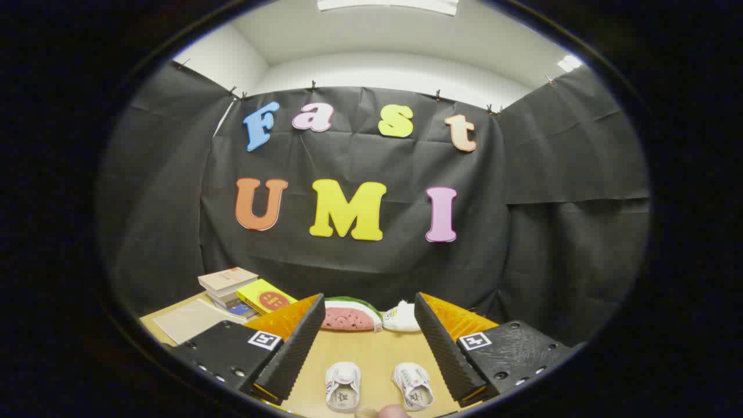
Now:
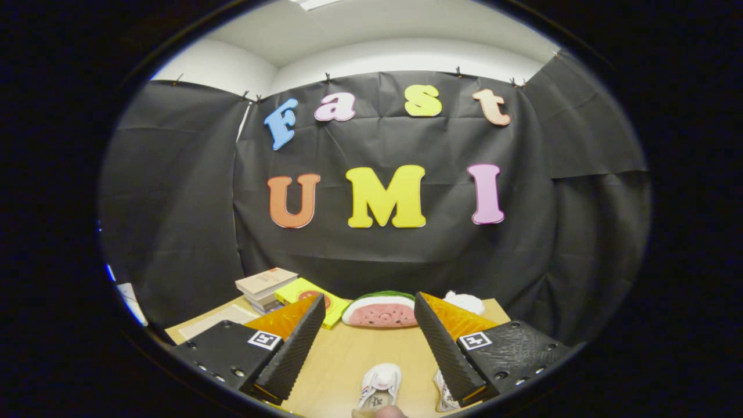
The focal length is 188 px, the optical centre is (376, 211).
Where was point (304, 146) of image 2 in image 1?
[277, 151]
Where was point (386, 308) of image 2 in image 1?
[342, 312]
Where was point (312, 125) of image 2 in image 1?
[288, 131]
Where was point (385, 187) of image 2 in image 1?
[348, 200]
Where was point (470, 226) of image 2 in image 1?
[424, 242]
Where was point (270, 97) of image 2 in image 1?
[255, 96]
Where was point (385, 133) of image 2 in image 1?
[355, 149]
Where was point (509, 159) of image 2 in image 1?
[468, 184]
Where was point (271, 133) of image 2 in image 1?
[248, 133]
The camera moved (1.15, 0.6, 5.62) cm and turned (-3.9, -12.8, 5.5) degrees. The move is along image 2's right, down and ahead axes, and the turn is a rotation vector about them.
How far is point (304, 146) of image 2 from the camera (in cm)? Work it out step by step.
In image 1: (277, 151)
Lens distortion: too large to triangulate
Depth by eye ≈ 90.3 cm
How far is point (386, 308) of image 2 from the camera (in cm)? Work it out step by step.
In image 1: (342, 312)
Lens distortion: too large to triangulate
Depth by eye ≈ 52.4 cm
